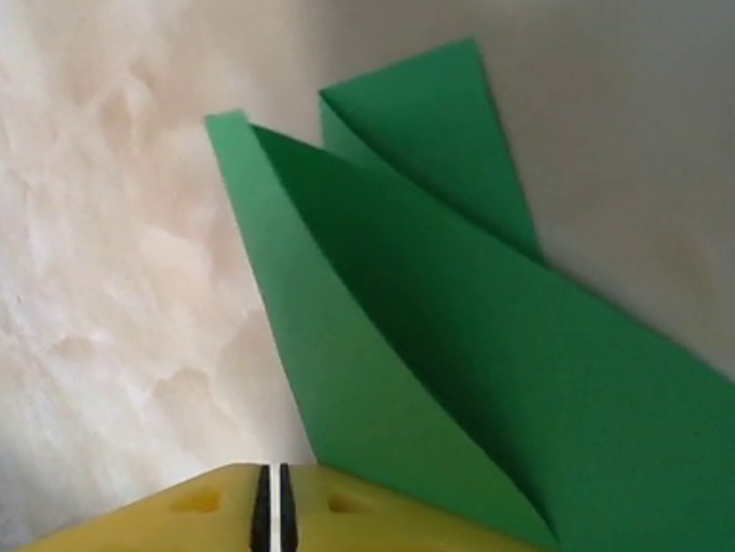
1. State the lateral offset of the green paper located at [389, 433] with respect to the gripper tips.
Right: 1.1 cm.
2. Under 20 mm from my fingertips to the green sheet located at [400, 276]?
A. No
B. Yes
A. No
